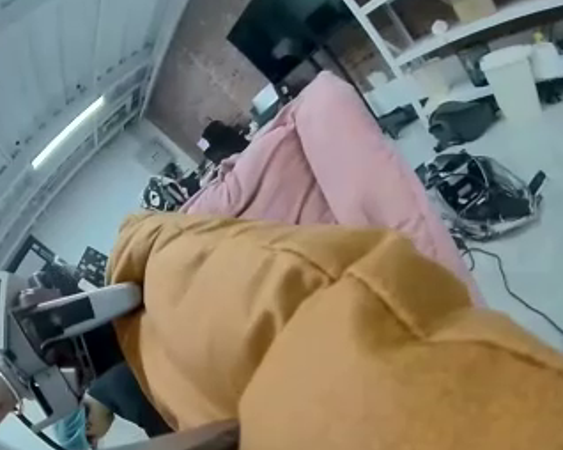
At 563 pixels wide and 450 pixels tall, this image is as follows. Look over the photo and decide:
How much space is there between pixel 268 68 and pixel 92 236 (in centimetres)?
379.9

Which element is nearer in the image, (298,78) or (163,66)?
(298,78)

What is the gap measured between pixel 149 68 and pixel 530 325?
5.210m

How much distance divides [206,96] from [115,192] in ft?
7.410

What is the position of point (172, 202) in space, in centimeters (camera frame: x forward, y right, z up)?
(238.5, -96.8, 21.7)

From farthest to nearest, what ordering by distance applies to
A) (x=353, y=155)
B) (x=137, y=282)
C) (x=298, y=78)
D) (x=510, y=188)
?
1. (x=298, y=78)
2. (x=510, y=188)
3. (x=353, y=155)
4. (x=137, y=282)

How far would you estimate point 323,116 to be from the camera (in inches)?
18.01

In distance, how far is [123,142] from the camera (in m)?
4.704

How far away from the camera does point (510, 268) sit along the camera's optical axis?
30.06 inches

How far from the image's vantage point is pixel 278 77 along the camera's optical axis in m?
2.624

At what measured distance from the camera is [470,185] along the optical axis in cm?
111.9

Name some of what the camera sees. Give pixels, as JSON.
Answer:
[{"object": "cushion", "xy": [427, 397]}]

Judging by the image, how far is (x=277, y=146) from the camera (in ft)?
1.799

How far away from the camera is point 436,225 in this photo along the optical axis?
301 millimetres

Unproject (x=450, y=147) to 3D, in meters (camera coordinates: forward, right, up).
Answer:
(1.590, 1.089, 0.557)

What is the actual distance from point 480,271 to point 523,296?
20.1 cm

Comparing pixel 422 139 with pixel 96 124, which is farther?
pixel 96 124

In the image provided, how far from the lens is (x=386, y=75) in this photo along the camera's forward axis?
7.857 feet
